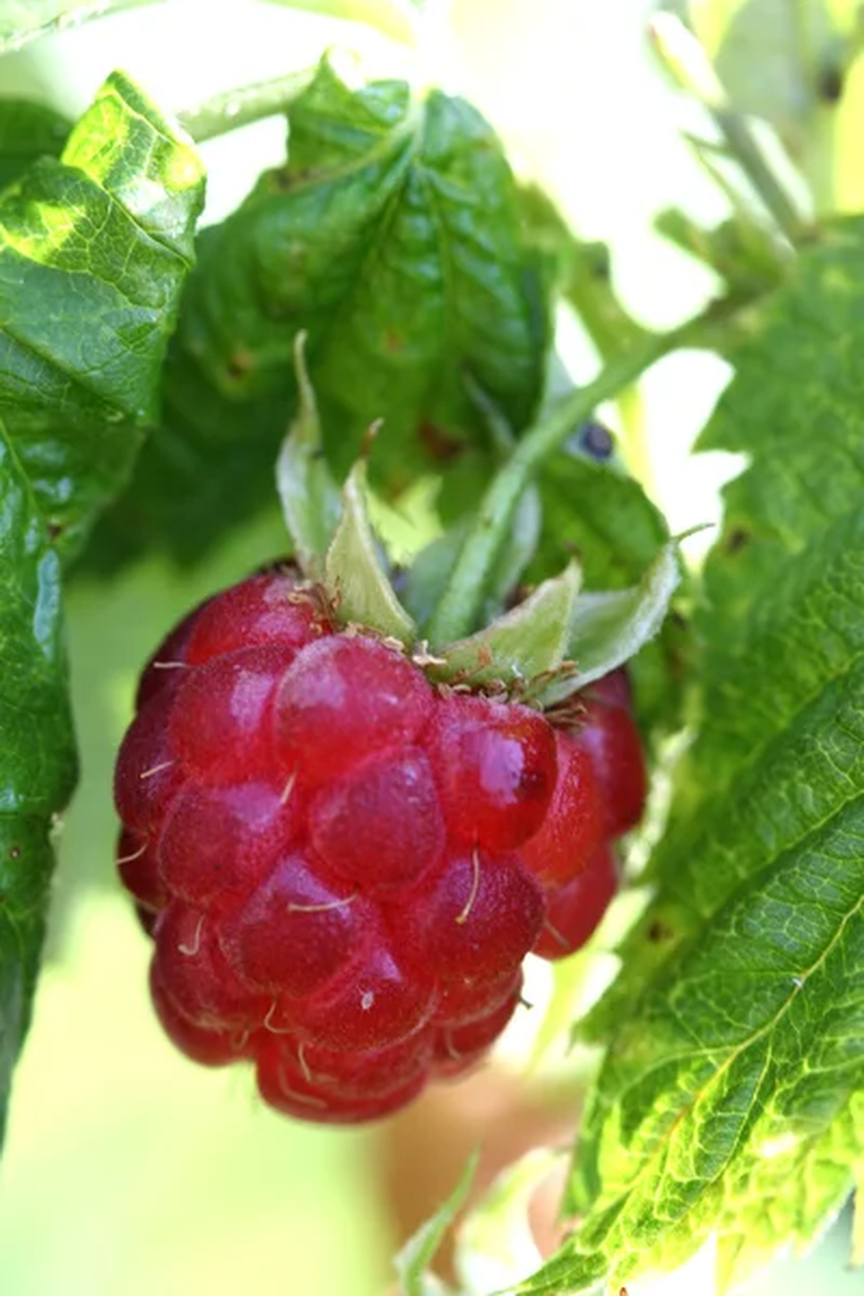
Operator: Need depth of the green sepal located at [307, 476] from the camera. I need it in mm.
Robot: Approximately 103 mm.
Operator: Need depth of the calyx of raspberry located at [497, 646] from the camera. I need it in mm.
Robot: Approximately 94 mm.
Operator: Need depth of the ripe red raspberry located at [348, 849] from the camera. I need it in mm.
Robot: Approximately 89 mm.
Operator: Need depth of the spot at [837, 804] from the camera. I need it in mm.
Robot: Approximately 96 mm.
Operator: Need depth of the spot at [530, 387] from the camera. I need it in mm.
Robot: Approximately 111 mm.
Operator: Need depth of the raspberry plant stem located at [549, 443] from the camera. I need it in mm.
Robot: Approximately 106 mm.
